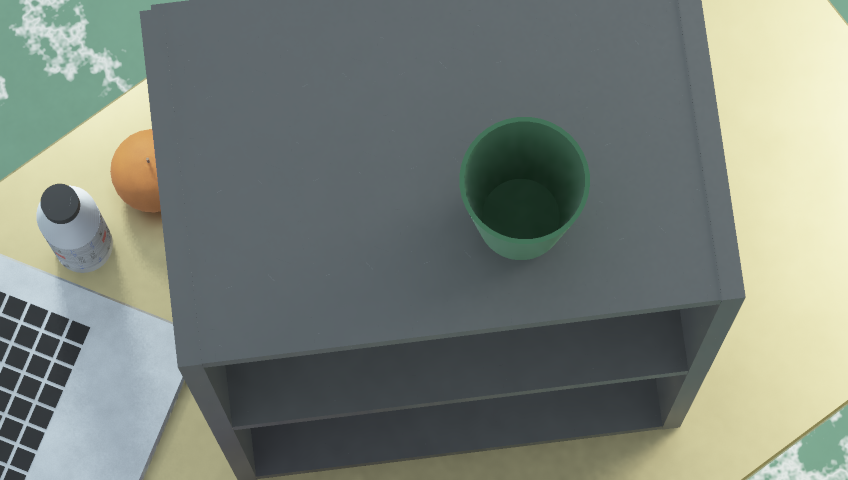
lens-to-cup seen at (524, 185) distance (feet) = 6.3
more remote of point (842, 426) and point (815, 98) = point (842, 426)
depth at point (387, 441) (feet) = 8.0
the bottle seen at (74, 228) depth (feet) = 7.8
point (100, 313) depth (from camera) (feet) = 8.1
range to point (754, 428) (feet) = 8.1
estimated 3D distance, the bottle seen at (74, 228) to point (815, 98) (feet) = 2.1
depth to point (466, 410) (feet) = 8.1
